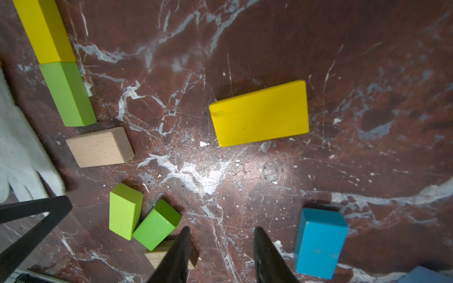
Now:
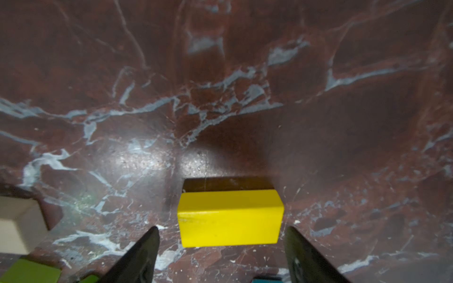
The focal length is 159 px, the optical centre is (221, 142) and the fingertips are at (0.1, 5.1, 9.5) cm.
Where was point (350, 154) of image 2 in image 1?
[382, 11]
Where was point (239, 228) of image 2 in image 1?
[264, 117]
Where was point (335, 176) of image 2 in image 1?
[369, 47]
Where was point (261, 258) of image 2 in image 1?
[305, 177]
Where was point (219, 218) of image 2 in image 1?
[244, 105]
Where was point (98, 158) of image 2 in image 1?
[155, 83]
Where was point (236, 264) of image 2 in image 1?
[279, 186]
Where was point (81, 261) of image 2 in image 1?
[154, 185]
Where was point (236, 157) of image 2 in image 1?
[253, 53]
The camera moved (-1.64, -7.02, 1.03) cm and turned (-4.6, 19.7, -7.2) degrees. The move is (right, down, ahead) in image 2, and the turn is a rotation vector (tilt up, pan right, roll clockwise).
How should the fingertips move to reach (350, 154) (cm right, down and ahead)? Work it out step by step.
Match in image 1: (382, 11)
Lens distortion: small
With the camera's turn undone = (382, 11) rotated by (4.6, -19.7, 7.2) degrees = (314, 39)
Shift in y = 39 - 154 = -115 px
Pixels from centre = 39 - 142 = -103 px
Depth = (focal length * move down - pixels from centre * move ahead) / shift = (159 * (-7.02) - (-103) * 1.03) / (-115) = (-1116.18 - (-106.09)) / (-115) = -1010.09 / (-115) = 8.8 cm
Right of the camera = (x - centre x) * depth / focal length = (350 - 221) * 8.8 / 159 = 7.1 cm
Down from the camera = (y - centre y) * depth / focal length = (154 - 142) * 8.8 / 159 = 0.7 cm
Offset = (right, down, depth) - fingertips = (7.1, 0.7, 8.8) - (0.1, 5.1, 9.5) = (7.0, -4.4, -0.7) cm
Between the fingers? no
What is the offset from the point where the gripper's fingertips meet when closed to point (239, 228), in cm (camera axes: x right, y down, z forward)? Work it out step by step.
Match in image 1: (264, 117)
Lens distortion: small
With the camera's turn undone = (264, 117) rotated by (4.6, -19.7, 7.2) degrees = (212, 107)
Shift in y = 107 - 228 = -121 px
Pixels from centre = 107 - 142 = -35 px
Depth = (focal length * move down - pixels from centre * move ahead) / shift = (159 * (-7.02) - (-35) * 1.03) / (-121) = (-1116.18 - (-36.05)) / (-121) = -1080.13 / (-121) = 8.9 cm
Right of the camera ~ 1.0 cm
Down from the camera ~ 4.5 cm
Offset = (right, down, depth) - fingertips = (1.0, 4.5, 8.9) - (0.1, 5.1, 9.5) = (0.9, -0.6, -0.6) cm
Between the fingers? yes
